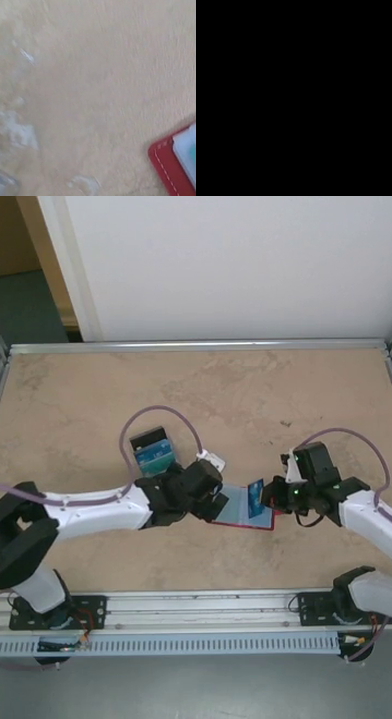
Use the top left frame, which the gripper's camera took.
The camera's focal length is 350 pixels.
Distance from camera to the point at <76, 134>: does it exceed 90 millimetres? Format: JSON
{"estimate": true}
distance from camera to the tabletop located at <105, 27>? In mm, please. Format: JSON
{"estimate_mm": 190}
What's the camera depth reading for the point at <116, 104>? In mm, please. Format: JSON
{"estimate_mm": 174}
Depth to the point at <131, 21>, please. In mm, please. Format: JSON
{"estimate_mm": 188}
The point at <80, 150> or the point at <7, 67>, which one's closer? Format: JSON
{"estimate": "point at <80, 150>"}
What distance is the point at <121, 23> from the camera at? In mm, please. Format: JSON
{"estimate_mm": 189}
